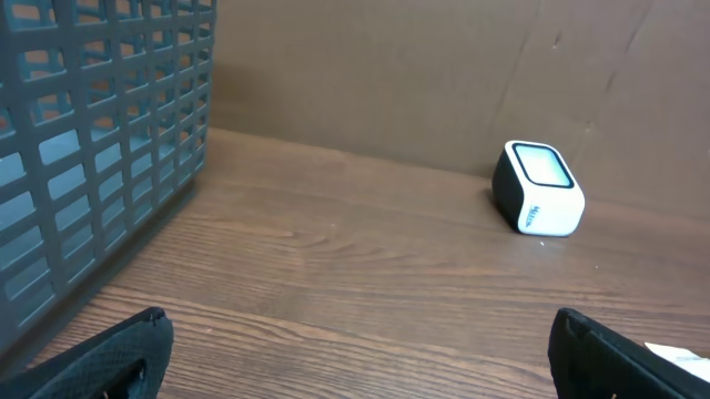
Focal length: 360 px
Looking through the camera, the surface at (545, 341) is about 3.5in away.
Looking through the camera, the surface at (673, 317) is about 15.0in away.
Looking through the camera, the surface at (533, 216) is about 18.4in away.
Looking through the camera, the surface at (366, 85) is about 22.9in away.
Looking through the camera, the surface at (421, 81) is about 22.3in away.
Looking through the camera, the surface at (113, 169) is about 9.9in away.
